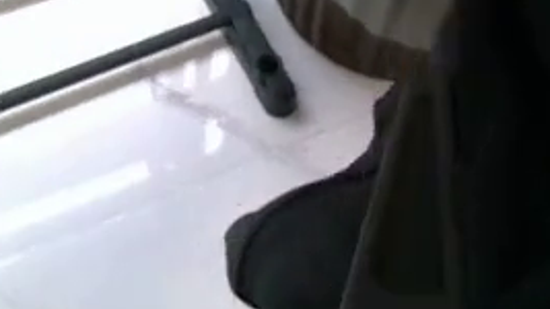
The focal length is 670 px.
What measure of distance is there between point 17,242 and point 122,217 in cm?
10.1

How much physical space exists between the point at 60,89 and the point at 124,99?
6.8 centimetres

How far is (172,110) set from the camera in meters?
0.805

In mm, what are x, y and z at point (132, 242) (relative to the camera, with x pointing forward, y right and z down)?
(747, -143, 90)

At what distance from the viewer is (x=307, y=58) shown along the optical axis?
0.856 meters

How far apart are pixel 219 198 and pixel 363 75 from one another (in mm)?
241

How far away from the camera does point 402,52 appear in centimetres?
73.2

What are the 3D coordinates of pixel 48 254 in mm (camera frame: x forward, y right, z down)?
(735, -222, 99)

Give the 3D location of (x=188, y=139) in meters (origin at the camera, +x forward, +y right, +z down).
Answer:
(0.796, -0.094, -0.018)

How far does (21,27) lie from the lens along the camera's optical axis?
82.0cm

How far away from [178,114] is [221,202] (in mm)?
117

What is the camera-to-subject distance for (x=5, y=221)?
74.3cm

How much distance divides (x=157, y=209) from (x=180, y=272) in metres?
0.074

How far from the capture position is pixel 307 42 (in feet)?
2.823

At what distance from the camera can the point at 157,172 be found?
777 mm

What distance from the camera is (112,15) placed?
837mm

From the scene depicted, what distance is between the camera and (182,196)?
30.32 inches

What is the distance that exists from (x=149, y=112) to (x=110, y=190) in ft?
0.326
